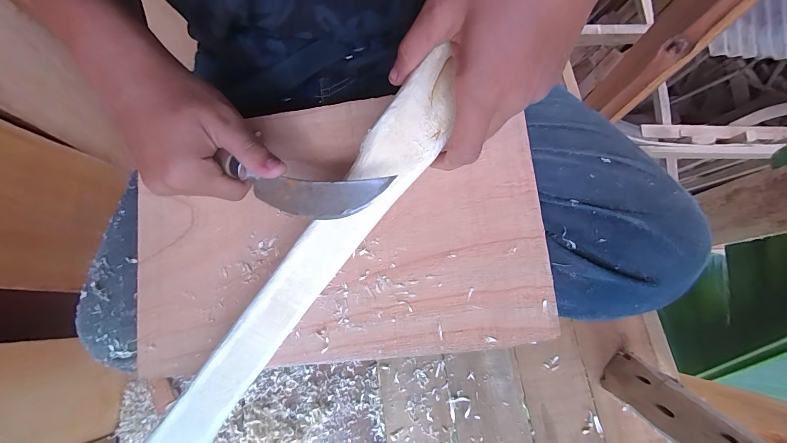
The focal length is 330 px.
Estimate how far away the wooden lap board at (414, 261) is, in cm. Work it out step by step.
Edges: (137, 293), (543, 226)
True size ≈ 32.6 cm
Size in the image = sqrt((543 - 137)^2 + (293 - 226)^2) = 411 px
Depth = focal length * true size / size in the image = 330 * 32.6 / 411 = 26.2 cm
